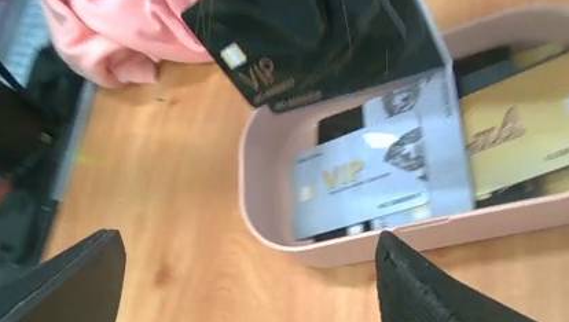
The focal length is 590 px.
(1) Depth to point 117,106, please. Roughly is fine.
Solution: Point 117,106 sits about 47cm away.
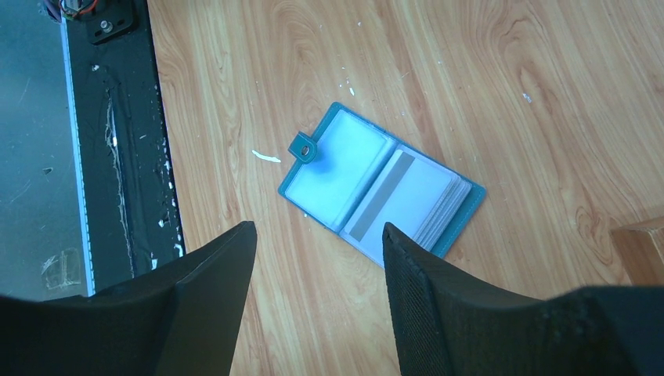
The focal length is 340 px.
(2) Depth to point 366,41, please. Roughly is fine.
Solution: Point 366,41 sits about 33cm away.
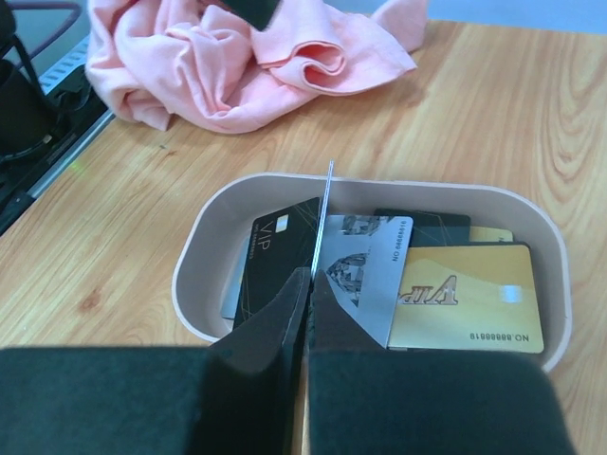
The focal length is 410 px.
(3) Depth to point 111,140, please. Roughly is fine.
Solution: Point 111,140 sits about 37cm away.
